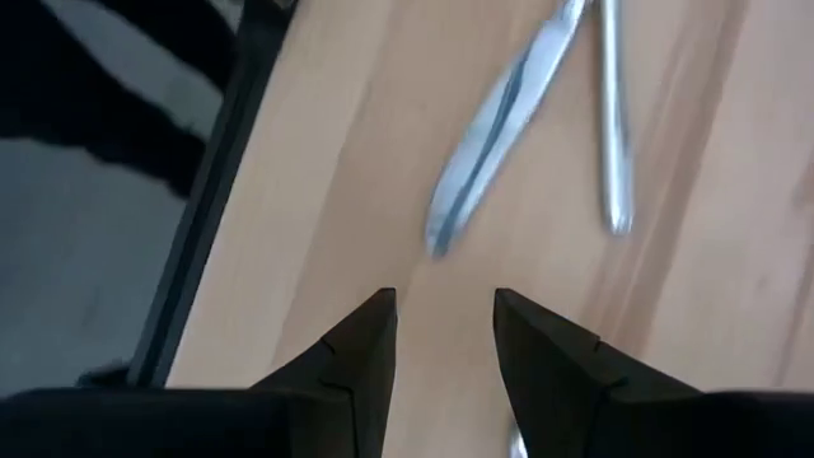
* **sideways move to the knife blade at x=506, y=110:** 2.9cm right
* **the knife blade at x=506, y=110 distance along gripper axis:** 7.6cm
